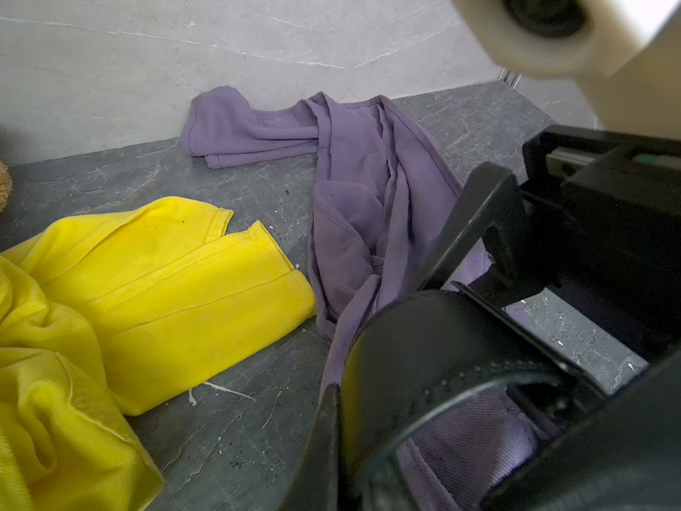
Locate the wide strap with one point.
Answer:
[429,353]

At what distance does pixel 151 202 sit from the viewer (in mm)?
379

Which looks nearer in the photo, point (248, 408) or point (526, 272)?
point (526, 272)

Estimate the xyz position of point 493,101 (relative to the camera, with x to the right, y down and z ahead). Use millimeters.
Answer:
(344, -325, 618)

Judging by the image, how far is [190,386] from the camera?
0.932 feet

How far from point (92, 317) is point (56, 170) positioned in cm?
25.8

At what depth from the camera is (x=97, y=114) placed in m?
0.425

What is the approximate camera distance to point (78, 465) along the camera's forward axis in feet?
0.600

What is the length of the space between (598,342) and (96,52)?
2.352ft

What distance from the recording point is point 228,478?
251 millimetres

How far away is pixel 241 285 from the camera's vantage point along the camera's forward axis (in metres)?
0.339

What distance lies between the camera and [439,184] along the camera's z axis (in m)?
0.421

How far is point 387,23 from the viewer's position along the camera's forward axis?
48.8 cm

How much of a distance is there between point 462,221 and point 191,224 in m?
0.361

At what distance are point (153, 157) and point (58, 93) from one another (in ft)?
0.412

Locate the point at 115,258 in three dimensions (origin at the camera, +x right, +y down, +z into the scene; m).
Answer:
(-0.265, 0.003, 0.347)

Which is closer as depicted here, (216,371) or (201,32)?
(216,371)

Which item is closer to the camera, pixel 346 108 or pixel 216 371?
pixel 216 371
